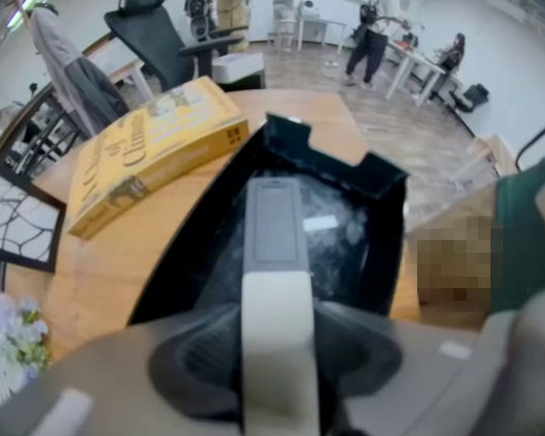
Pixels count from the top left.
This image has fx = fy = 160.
The depth offset of pixel column 252, row 88 relative to pixel column 325, row 95 is 423 mm.
From the lens, pixel column 174, row 136 is about 136 mm away.
Relative to the camera, pixel column 216, row 147 sits at a depth of 152 mm.
Looking at pixel column 319, row 106 and pixel column 393, row 309, what sits nearer the lens is pixel column 393, row 309.
The depth of pixel column 198, row 140 is 136 mm.
